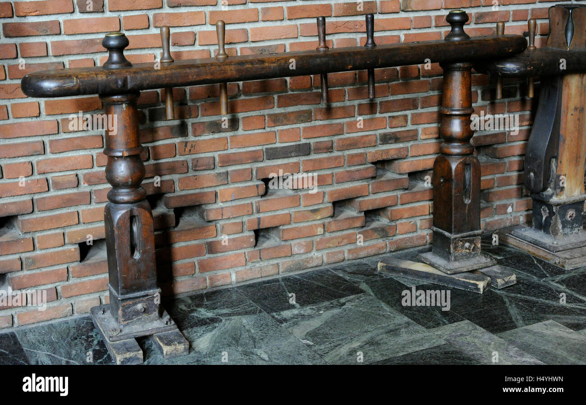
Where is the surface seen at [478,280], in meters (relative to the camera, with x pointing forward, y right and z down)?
(2.95, 0.81, 0.34)

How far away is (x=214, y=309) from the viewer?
286 cm

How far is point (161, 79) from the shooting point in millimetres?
2377

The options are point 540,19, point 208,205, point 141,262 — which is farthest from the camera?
point 540,19

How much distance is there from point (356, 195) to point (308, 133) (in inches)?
16.5

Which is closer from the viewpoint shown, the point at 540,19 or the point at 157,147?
the point at 157,147

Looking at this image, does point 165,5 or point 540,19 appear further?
point 540,19

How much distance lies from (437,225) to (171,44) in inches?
57.1

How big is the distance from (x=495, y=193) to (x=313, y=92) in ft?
4.08

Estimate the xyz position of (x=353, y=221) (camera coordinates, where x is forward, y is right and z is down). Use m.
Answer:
(3.33, 0.30, 0.09)

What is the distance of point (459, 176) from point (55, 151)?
5.66 ft

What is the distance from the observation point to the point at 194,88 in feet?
9.37

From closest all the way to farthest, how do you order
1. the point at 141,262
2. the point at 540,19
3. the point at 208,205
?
the point at 141,262 < the point at 208,205 < the point at 540,19

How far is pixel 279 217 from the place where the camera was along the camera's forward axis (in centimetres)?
316

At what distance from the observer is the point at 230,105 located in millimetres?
2947

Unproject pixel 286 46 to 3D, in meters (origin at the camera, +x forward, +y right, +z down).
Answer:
(3.01, -0.03, -0.70)

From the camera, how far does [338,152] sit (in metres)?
3.23

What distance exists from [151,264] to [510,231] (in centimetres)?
194

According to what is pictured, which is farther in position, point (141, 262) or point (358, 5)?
point (358, 5)

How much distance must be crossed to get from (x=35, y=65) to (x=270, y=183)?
113cm

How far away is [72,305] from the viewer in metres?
2.83

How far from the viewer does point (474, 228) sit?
3.09m

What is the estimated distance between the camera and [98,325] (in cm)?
262
